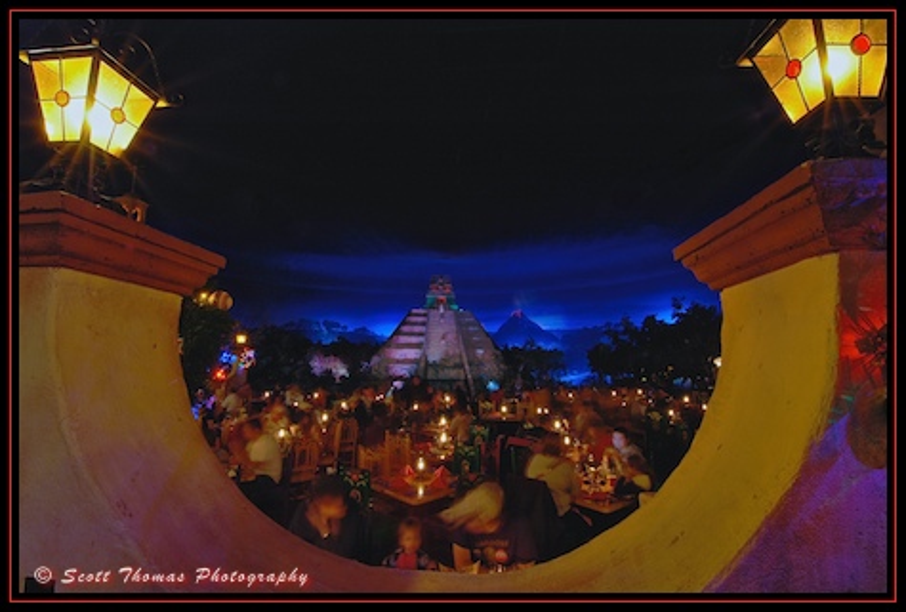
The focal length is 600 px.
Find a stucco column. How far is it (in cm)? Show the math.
Location: (849, 407)
Edge pixels: (800, 170), (815, 590)
Size in pixels = √((815 − 800)² + (590 − 170)²) = 420 px
Actual size ≈ 121.3 cm
Distance from the camera = focal length × actual size / size in pixels = 600 × 121.3 / 420 = 173.3 cm
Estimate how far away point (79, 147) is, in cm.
236.7
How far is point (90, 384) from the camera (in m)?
2.07
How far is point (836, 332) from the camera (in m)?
1.73
